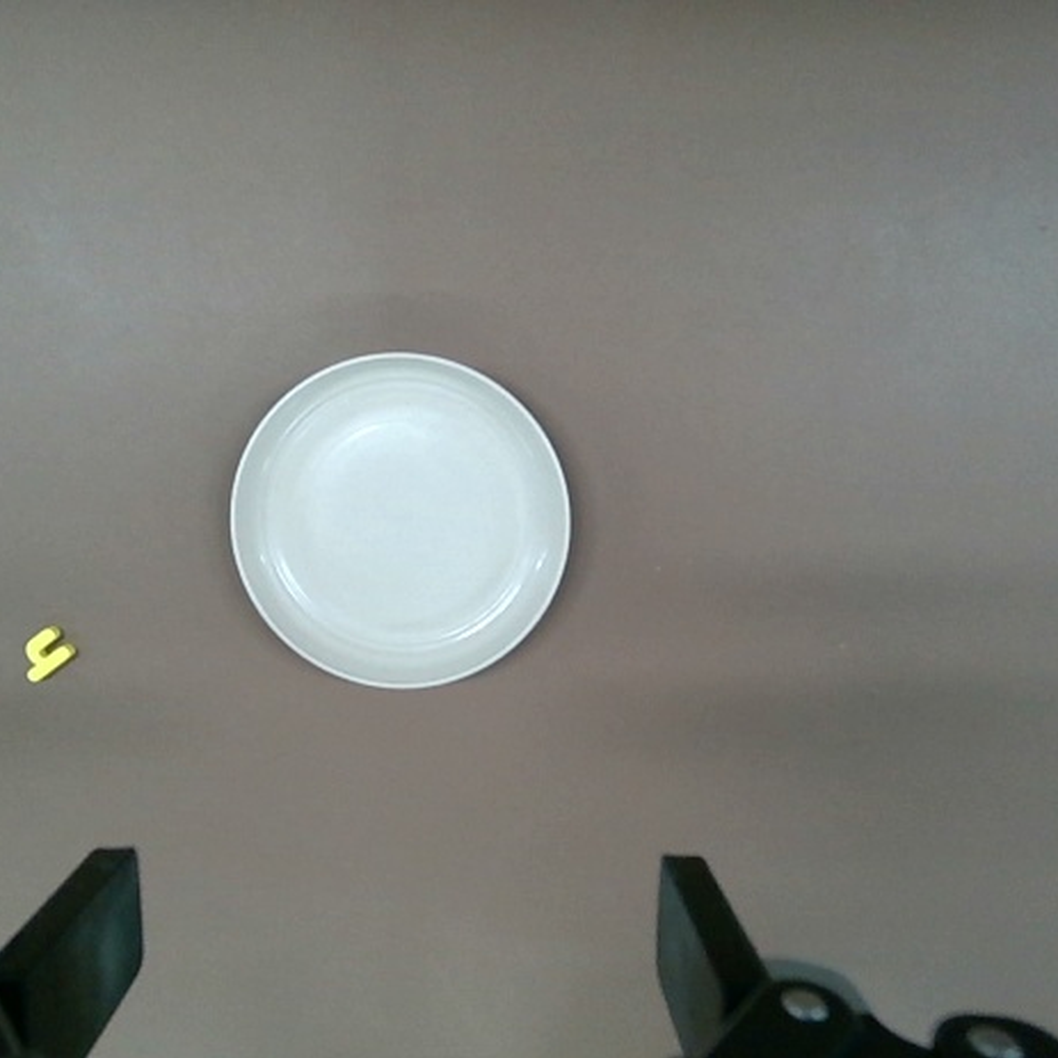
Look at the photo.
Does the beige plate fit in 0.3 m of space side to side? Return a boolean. true
